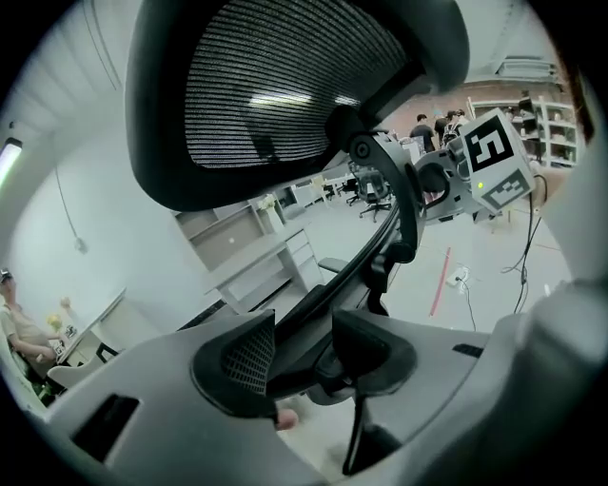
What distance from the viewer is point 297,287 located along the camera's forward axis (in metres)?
1.63

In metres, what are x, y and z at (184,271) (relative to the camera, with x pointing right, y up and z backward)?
(-1.026, -0.247, -1.010)

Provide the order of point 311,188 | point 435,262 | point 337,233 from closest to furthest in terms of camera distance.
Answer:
point 435,262, point 337,233, point 311,188

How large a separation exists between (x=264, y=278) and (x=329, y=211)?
8.623 feet

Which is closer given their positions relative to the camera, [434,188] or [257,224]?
[434,188]

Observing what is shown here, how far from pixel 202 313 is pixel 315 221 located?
2.74m

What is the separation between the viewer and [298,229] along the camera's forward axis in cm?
122.0

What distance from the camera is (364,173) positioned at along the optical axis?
2.04m

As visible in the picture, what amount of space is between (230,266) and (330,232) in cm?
183.7

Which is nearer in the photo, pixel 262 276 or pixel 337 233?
pixel 262 276

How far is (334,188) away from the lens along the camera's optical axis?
3.95 m

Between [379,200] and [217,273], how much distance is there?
2.40 meters

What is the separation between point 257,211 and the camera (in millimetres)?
1272

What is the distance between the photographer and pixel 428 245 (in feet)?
4.44

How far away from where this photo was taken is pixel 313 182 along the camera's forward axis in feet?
12.10

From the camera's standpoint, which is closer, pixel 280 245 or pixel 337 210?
pixel 280 245

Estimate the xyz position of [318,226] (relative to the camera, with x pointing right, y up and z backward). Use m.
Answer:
(0.294, 0.336, -2.937)

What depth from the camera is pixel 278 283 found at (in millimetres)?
1403

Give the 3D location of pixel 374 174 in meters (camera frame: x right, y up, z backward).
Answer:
(1.087, 1.059, -1.963)

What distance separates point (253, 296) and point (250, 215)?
0.79m

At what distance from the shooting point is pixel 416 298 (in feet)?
3.18

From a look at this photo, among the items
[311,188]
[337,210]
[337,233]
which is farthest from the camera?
[311,188]

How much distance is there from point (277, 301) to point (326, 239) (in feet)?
4.17
